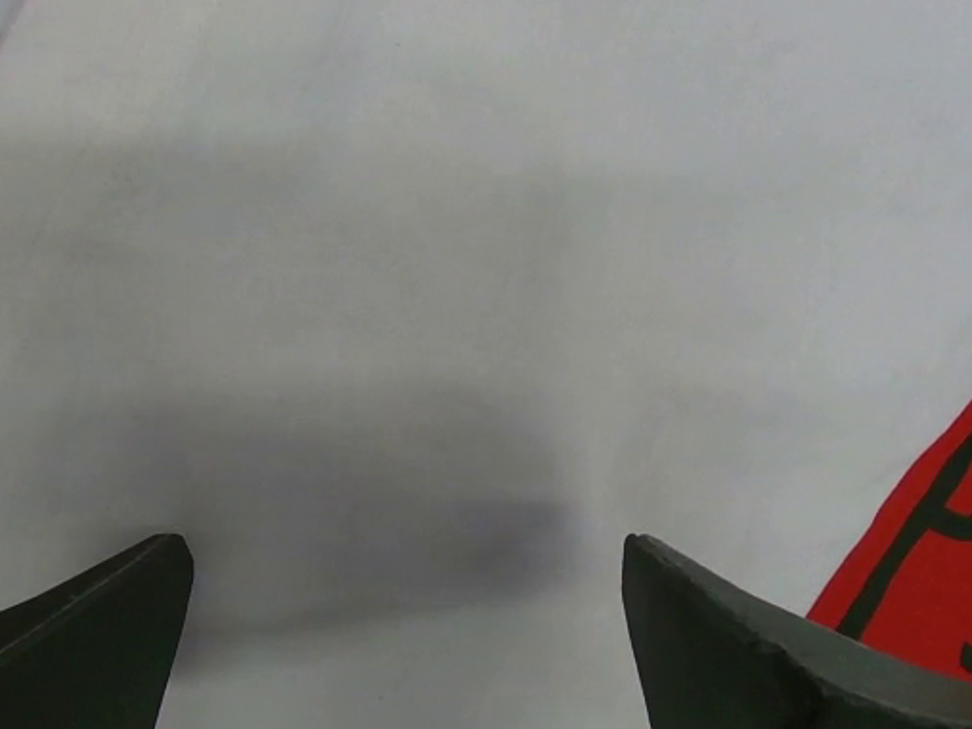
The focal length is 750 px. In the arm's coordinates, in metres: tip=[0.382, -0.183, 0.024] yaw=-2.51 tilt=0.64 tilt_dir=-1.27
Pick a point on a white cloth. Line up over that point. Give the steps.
White cloth: pixel (402, 282)
Spot straight below the gripper: (389, 525)
Offset right in the image ≈ 0.003 m
Offset up in the image ≈ 0.052 m
Image right, in the arm's axes = (cos(yaw), sin(yaw)) = (cos(-2.51), sin(-2.51)) = (-0.807, -0.590)
Image up, in the arm's axes = (-sin(yaw), cos(yaw)) = (0.590, -0.807)
Move = offset right × image right + offset up × image up = 0.003 × (-0.807, -0.590) + 0.052 × (0.590, -0.807) = (0.028, -0.044) m
Goal = tip + move = (0.382, -0.183) + (0.028, -0.044) = (0.410, -0.227) m
Length of the move = √(0.028² + (-0.044)²) = 0.052 m
Already lined up (within 0.02 m)? 0.052 ≥ 0.02, so no
